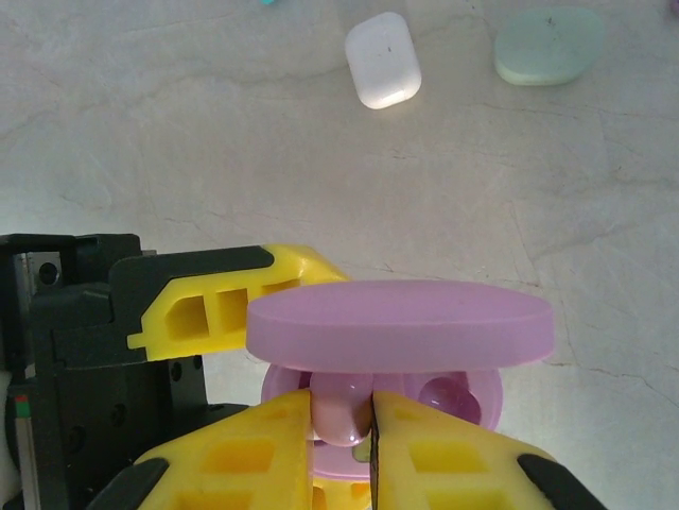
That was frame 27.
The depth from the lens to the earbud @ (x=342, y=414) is 8.4 centimetres.
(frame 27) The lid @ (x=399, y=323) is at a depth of 6.5 centimetres.
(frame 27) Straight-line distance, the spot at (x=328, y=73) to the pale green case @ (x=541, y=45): 14.2 centimetres.
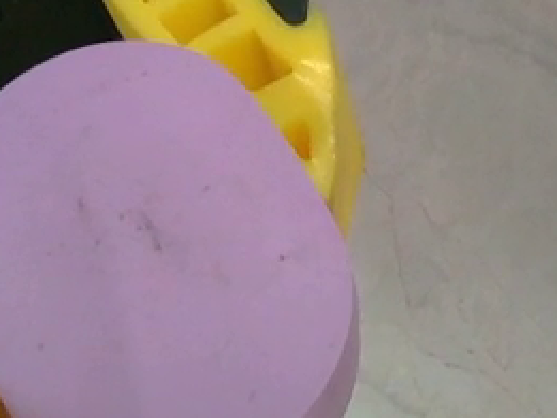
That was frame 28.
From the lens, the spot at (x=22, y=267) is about 10.0 centimetres away.
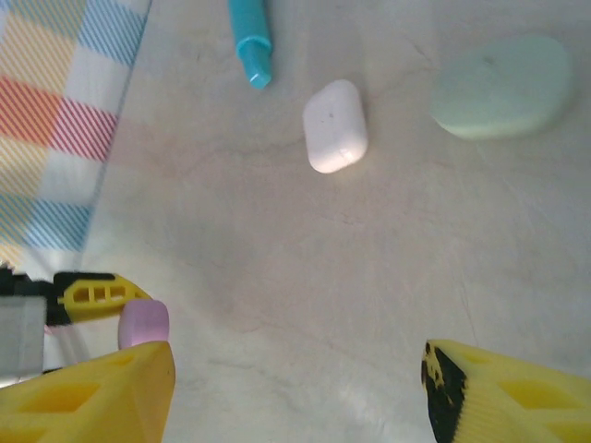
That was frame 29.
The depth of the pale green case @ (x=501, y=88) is 16.0 centimetres.
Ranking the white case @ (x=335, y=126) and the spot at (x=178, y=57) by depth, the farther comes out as the spot at (x=178, y=57).
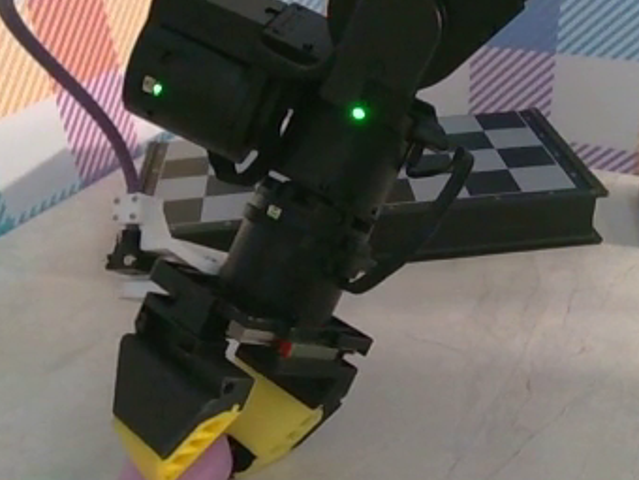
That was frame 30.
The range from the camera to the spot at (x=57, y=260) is 59.3 centimetres.
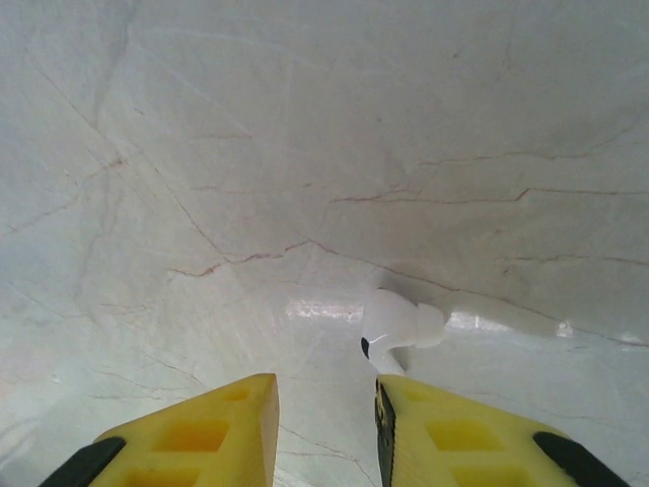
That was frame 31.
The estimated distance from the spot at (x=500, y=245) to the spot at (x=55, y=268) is 20.1 centimetres.
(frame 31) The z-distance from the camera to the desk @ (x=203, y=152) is 13.2 centimetres.
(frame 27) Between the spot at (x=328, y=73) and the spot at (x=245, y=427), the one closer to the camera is the spot at (x=245, y=427).
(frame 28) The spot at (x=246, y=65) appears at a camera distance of 12.9 centimetres.
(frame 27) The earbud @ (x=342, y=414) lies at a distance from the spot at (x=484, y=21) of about 28.8 centimetres.
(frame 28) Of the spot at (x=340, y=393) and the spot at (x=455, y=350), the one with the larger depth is the spot at (x=455, y=350).
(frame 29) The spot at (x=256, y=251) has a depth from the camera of 30.0 centimetres.
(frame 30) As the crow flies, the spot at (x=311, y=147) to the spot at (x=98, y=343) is 25.1 centimetres.
